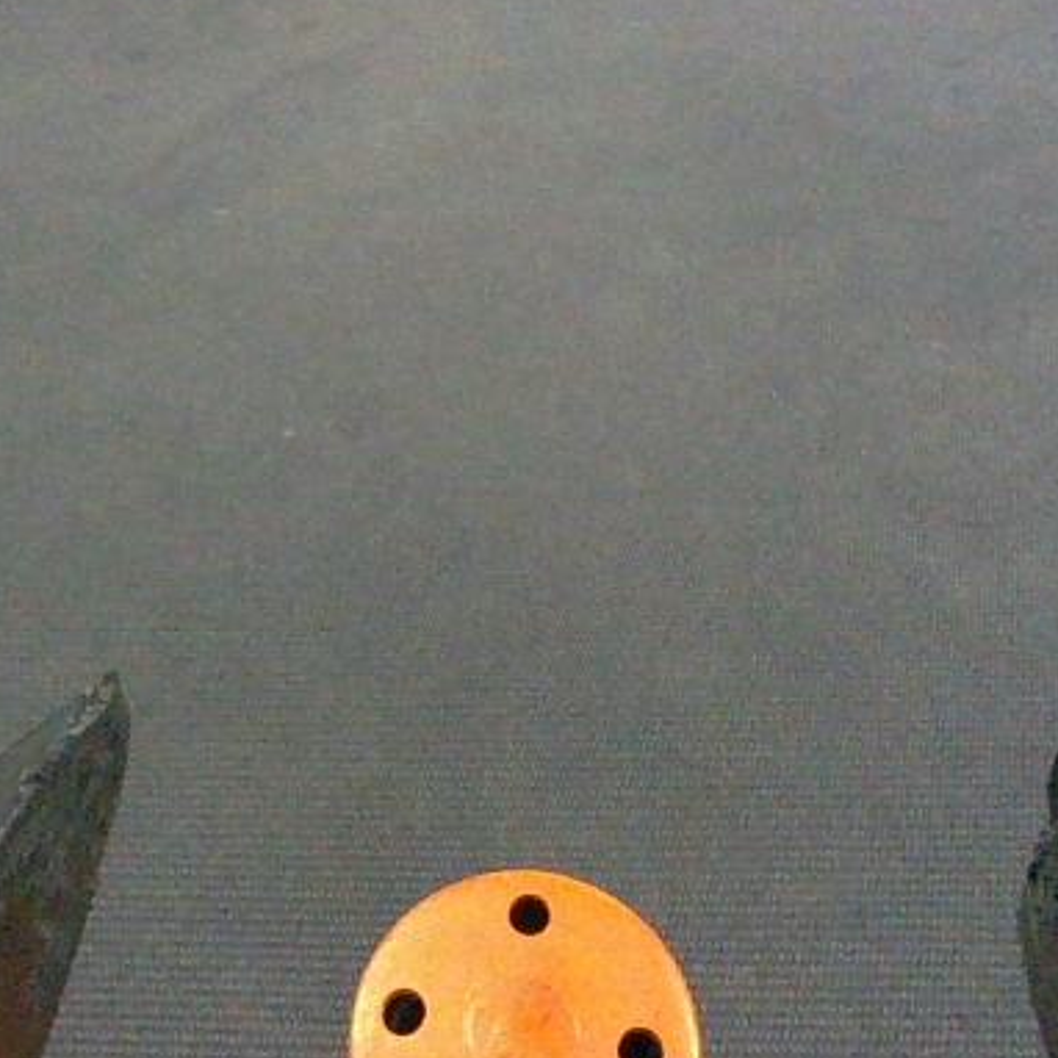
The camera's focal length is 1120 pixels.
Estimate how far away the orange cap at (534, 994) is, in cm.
14.6
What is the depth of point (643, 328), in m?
0.39
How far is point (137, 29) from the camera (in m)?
0.63
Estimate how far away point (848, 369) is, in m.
0.36
